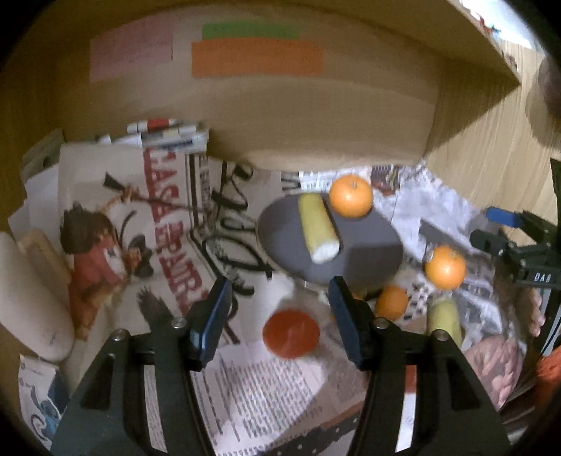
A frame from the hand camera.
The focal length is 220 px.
point (211,121) depth (from camera): 0.299 m
distance from camera to point (149,378): 0.121 m
3D dist point (216,58) to point (149,378): 0.392 m
Euclidean point (419,216)–point (261,76): 0.365 m
viewer distance to point (216,58): 0.235 m
estimated depth of point (313,371): 0.153 m
